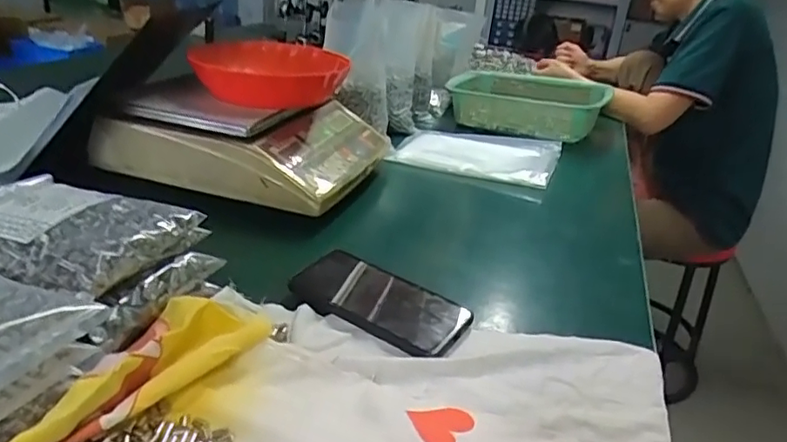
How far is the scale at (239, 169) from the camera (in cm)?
80.7
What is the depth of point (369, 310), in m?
0.53
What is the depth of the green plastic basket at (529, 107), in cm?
115.0
